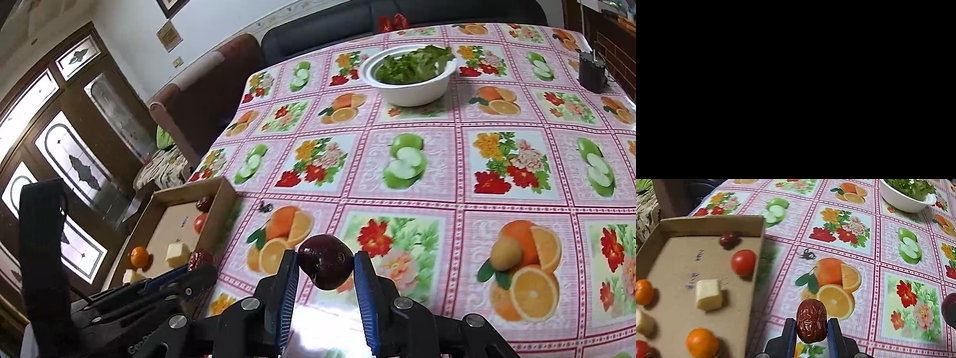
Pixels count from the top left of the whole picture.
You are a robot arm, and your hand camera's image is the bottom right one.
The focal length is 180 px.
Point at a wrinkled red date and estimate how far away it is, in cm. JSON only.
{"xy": [812, 325], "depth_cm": 11.2}
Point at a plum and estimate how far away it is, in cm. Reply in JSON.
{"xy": [951, 300], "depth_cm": 10.6}
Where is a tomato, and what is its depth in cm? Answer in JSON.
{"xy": [743, 262], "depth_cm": 19.9}
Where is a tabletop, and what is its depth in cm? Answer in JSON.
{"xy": [878, 250], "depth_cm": 26.5}
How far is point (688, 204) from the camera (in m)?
1.056
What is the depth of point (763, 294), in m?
0.210
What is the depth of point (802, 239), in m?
0.266
